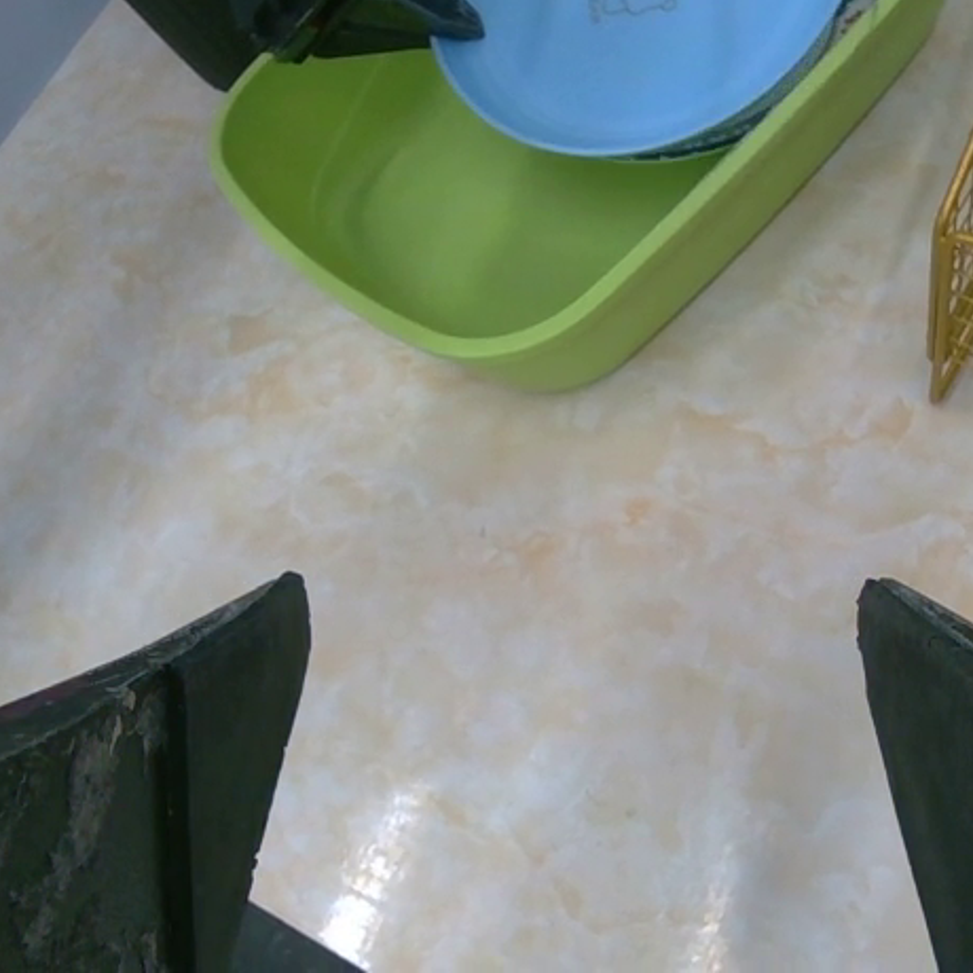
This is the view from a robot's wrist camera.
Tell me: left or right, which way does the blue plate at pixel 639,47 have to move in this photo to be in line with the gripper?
left
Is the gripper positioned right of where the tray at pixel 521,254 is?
yes
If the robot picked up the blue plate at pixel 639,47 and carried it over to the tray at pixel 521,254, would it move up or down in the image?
down
